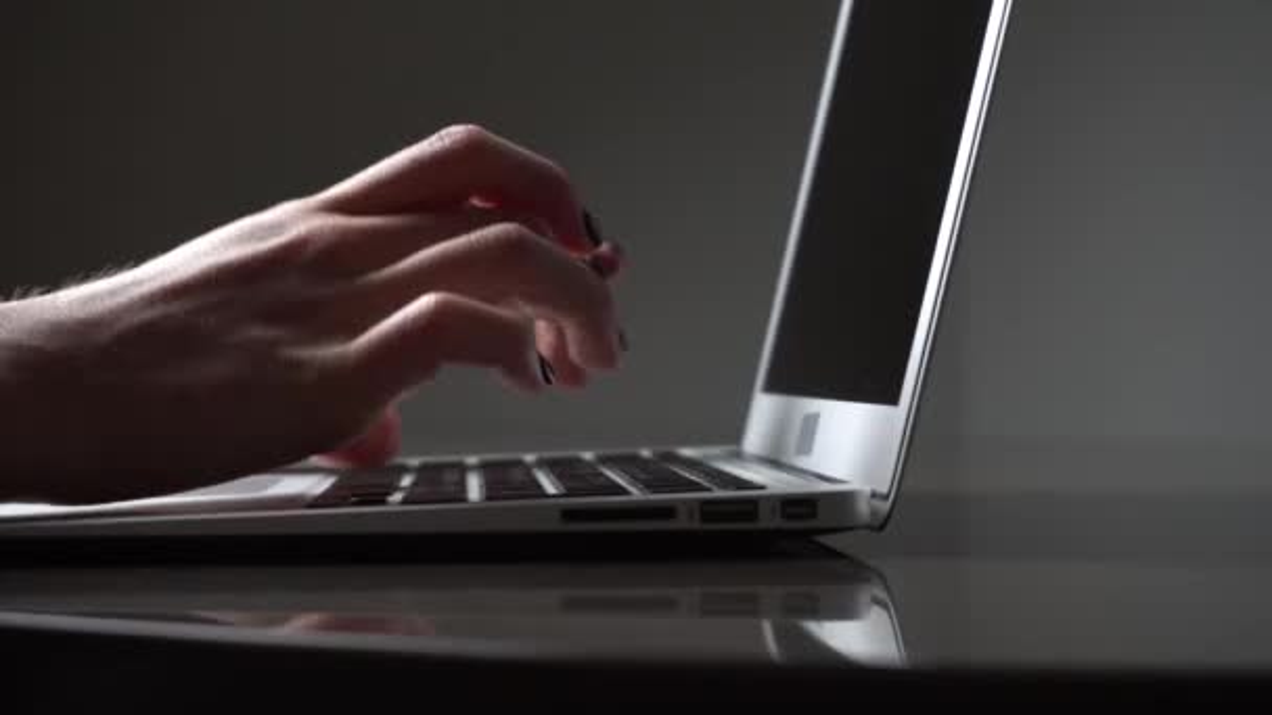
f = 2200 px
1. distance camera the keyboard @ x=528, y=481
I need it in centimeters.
55.0 cm, roughly.
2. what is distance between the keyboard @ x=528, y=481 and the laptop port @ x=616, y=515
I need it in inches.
Around 3.4 in.
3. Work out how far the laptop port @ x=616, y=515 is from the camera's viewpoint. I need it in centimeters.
Roughly 46.6 cm from the viewpoint.
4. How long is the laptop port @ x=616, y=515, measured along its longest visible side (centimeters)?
Around 2.4 cm long.
